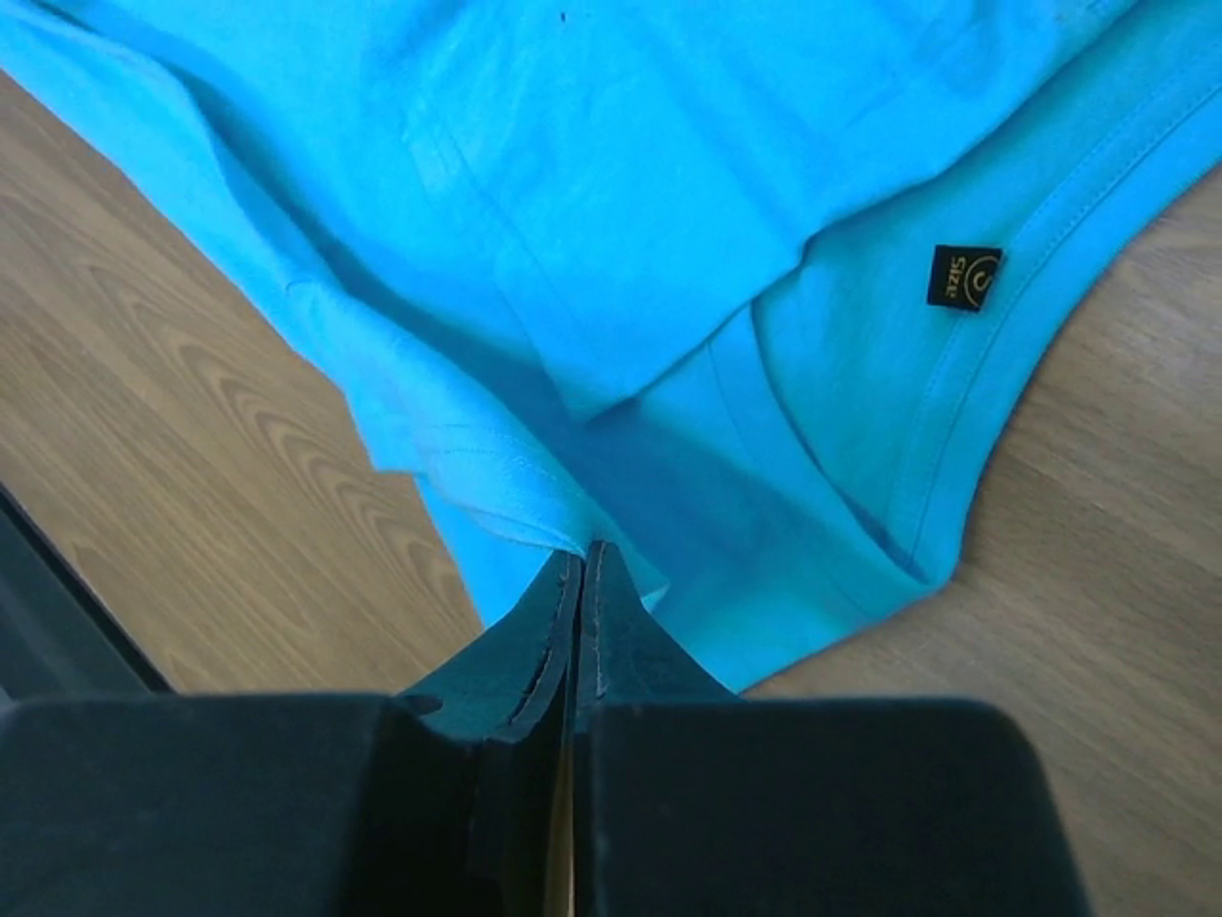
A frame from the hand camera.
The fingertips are 10.6 cm off the tabletop.
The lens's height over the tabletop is 22.9 cm.
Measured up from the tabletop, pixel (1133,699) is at 0.0 cm.
